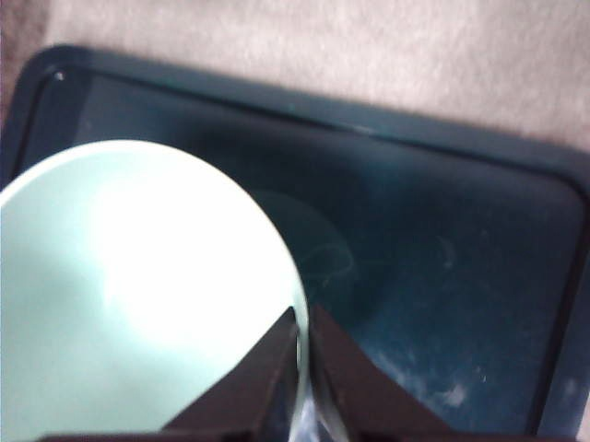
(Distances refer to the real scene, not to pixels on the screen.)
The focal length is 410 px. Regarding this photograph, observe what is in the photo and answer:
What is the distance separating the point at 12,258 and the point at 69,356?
42 millimetres

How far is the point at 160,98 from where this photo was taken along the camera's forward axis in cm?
18.9

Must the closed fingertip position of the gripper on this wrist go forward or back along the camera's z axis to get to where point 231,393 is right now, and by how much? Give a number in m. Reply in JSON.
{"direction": "back", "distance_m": 0.046}

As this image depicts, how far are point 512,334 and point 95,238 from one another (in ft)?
0.508

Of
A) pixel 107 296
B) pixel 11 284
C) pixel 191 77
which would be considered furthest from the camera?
pixel 191 77

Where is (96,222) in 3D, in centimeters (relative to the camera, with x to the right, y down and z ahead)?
(-7.4, 0.1, 15.0)

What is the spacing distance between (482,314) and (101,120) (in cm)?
18.4

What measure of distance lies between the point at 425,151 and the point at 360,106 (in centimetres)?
3.1

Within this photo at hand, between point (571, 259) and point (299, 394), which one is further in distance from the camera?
point (571, 259)

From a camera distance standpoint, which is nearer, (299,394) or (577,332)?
(299,394)

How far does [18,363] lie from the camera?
0.142 metres

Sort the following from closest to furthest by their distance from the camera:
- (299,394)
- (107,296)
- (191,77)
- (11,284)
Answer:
(299,394), (11,284), (107,296), (191,77)

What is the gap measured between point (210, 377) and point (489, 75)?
15.4 cm

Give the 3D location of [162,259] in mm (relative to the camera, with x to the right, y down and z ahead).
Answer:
(-54, 15, 160)

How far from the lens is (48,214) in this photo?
0.138 m

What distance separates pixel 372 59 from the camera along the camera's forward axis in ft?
0.558

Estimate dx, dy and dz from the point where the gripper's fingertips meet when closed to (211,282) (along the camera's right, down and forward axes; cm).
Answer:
(-3.5, -0.6, 3.4)

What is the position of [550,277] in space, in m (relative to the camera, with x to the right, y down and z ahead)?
(0.088, 0.020, 0.148)

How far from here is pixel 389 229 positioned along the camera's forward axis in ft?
0.531

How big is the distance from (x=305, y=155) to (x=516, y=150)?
79 millimetres

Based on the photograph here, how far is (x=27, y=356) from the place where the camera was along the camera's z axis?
0.144 metres

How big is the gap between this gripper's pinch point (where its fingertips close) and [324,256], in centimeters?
4.7

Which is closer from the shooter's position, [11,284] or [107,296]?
[11,284]

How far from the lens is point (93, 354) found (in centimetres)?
15.7

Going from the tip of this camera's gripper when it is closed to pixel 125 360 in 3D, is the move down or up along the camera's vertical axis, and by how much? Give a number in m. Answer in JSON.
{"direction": "down", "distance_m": 0.024}

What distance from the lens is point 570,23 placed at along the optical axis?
0.505ft

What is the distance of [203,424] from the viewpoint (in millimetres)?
68
